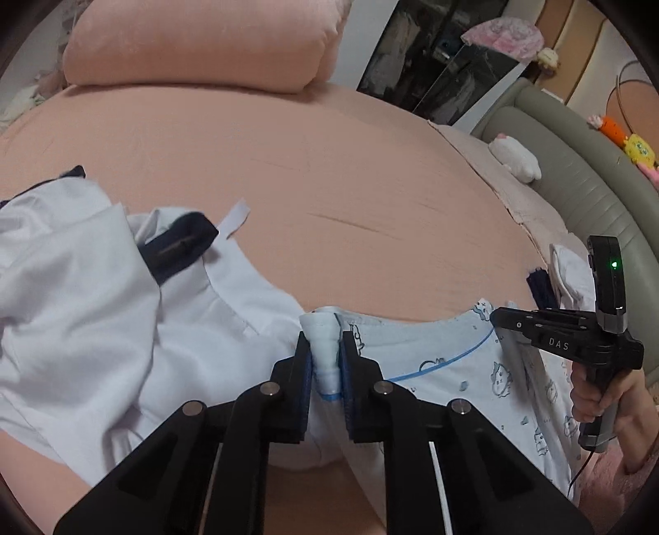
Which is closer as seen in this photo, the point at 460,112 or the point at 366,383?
the point at 366,383

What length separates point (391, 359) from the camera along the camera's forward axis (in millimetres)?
156

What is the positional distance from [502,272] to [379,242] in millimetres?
228

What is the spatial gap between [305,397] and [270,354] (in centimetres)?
5.8

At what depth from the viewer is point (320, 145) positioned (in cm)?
34.5

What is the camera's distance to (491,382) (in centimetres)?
17.2

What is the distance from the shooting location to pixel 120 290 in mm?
91

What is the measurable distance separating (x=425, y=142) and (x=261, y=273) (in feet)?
2.169

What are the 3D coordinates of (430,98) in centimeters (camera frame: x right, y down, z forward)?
(76.9, -127.7, 141.9)

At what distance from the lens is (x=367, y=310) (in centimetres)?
18.9

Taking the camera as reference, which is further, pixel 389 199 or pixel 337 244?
pixel 389 199

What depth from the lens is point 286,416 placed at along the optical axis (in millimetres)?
61

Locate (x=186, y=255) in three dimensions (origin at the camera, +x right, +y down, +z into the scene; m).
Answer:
(-0.078, -0.010, 0.129)

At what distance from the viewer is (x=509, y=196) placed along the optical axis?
0.611 meters

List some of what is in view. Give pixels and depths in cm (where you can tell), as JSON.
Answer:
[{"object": "pink pillow", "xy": [197, 41]}, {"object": "light-blue garment", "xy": [453, 370], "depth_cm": 16.5}, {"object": "grey padded rail", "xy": [577, 173]}]

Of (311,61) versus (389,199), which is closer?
(389,199)

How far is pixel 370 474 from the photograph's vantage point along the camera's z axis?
0.100m

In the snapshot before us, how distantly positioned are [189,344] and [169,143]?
262 millimetres
